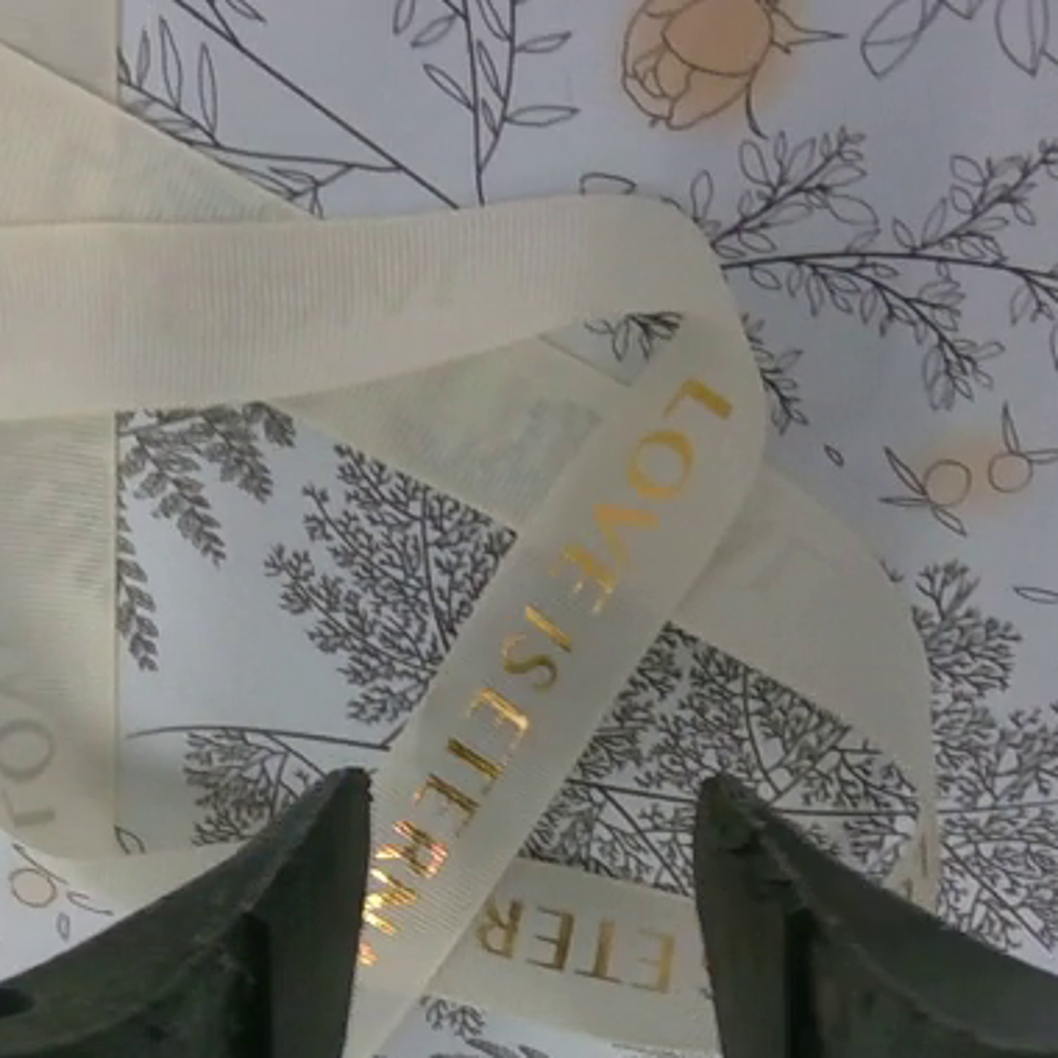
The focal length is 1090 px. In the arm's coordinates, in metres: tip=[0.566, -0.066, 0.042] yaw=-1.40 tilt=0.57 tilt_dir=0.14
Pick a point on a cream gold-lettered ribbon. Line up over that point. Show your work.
Cream gold-lettered ribbon: pixel (82, 274)
Where the gripper would land: (526, 742)
Offset right in the picture ≈ -0.058 m
Offset up in the picture ≈ 0.069 m
Picture right, in the arm's axes = (cos(yaw), sin(yaw)) = (cos(-1.40), sin(-1.40)) = (0.170, -0.985)
Picture up, in the arm's axes = (-sin(yaw), cos(yaw)) = (0.985, 0.170)
Move = offset right * picture right + offset up * picture up = -0.058 * (0.170, -0.985) + 0.069 * (0.985, 0.170) = (0.058, 0.069) m
New position = tip + move = (0.566, -0.066) + (0.058, 0.069) = (0.624, 0.003) m
Distance to move = sqrt(0.058^2 + 0.069^2) = 0.090 m
Lined up already (within 0.02 m)? 0.090 >= 0.02, so no
